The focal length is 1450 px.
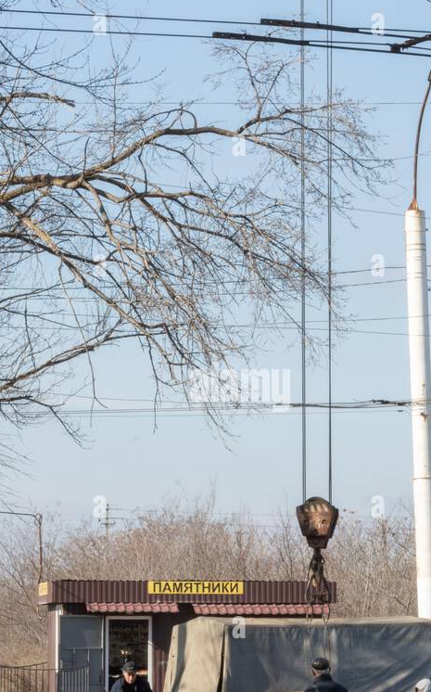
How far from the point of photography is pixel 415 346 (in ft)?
86.4

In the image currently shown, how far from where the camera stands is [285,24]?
1354 centimetres

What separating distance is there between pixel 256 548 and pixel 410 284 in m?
48.0

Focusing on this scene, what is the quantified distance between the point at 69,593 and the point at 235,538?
35.4 m

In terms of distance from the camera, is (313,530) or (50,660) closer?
(313,530)

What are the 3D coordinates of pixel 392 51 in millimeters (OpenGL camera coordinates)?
(1777, 2946, -14738)

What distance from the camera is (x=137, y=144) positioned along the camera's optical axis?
13.9 meters

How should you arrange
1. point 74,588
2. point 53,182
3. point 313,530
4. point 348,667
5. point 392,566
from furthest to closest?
1. point 392,566
2. point 74,588
3. point 348,667
4. point 313,530
5. point 53,182

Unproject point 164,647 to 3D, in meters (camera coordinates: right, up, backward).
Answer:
(-1.46, -8.61, -41.13)

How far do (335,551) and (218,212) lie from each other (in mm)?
57154

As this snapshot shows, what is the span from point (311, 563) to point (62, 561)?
2321 inches

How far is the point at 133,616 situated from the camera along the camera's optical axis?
41137 mm

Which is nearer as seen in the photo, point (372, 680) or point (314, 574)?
point (314, 574)

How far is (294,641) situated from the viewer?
70.0 ft

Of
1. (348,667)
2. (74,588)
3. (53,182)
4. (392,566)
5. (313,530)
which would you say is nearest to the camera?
(53,182)

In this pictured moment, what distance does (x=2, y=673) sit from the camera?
42.1 metres

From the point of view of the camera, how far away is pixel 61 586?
39729mm

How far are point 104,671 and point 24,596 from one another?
3675 centimetres

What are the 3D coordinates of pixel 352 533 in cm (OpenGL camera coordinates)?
(658, -899, -6918)

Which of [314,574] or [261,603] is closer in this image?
[314,574]

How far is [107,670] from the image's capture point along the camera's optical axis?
40.4 metres

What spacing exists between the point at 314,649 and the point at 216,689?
176 centimetres

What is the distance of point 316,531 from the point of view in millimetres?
18095
